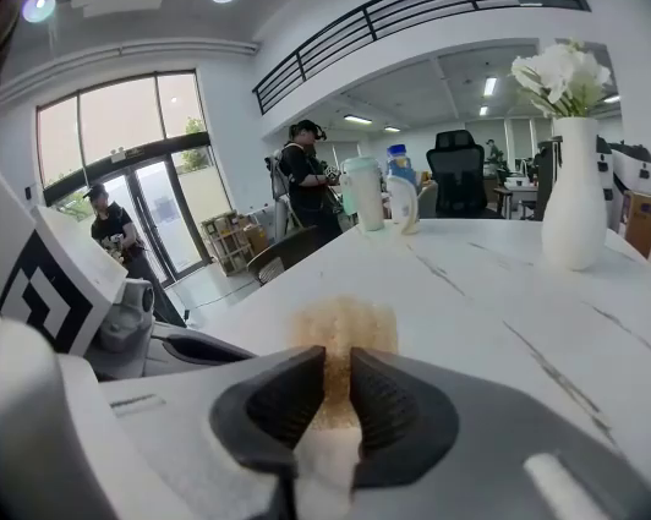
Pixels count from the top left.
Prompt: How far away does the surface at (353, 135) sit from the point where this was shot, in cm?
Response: 488.1 cm.

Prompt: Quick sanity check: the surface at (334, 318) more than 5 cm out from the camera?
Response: Yes.

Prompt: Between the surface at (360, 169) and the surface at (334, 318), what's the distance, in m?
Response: 0.391 m.

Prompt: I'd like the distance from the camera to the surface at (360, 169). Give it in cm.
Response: 40.7 cm.

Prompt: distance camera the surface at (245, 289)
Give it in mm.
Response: 2127 mm.

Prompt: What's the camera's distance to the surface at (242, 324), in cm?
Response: 25.5 cm.

